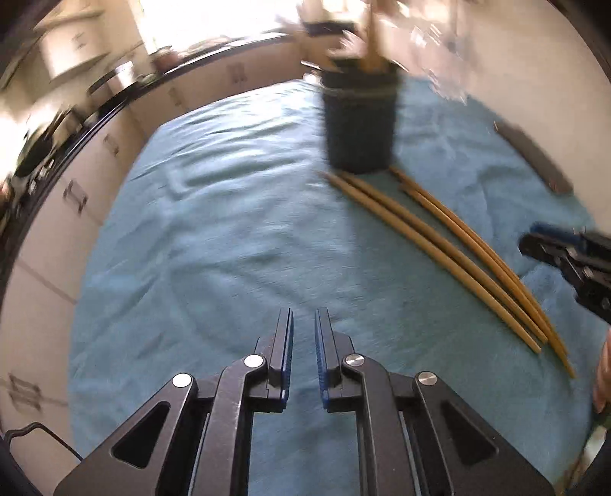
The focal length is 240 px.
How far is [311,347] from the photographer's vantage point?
0.13 metres

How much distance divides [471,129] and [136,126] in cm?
168.4

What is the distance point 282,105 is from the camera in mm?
331

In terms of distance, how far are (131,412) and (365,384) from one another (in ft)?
0.58

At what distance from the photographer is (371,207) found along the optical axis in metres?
0.18

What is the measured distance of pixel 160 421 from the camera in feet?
0.16

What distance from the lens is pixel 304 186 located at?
21.0 cm

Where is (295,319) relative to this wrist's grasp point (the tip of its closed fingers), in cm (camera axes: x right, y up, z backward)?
(-0.5, -0.7, -1.5)

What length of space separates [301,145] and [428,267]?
0.19 meters

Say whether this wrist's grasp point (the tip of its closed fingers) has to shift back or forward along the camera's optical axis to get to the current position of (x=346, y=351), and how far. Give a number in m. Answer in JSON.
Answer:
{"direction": "back", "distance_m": 0.044}

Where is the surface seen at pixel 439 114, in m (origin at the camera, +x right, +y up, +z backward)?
(0.212, 0.219, -0.274)

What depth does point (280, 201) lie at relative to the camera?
203 mm

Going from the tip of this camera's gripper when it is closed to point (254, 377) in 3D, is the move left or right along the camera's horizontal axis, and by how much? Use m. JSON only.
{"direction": "left", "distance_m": 0.017}

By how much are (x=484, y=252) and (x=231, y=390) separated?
186mm

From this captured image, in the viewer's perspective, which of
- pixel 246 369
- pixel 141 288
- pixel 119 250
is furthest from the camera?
pixel 119 250

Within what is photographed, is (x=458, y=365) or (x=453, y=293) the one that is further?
(x=453, y=293)

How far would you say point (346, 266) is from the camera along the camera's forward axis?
6.34 inches

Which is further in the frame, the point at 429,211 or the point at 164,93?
the point at 164,93

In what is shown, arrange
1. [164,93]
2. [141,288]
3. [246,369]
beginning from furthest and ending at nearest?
[164,93] > [141,288] > [246,369]

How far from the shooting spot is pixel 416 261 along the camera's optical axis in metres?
0.15

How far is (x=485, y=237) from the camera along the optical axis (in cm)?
15.6

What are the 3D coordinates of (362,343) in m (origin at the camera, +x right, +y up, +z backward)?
(0.036, -0.054, -0.132)

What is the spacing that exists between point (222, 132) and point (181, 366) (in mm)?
316

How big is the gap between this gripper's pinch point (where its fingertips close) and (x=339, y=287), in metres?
0.04

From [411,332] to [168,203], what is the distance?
26.6 centimetres

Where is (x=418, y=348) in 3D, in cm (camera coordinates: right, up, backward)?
(7.0, -5.8, -12.3)

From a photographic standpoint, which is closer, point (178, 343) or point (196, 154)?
point (178, 343)
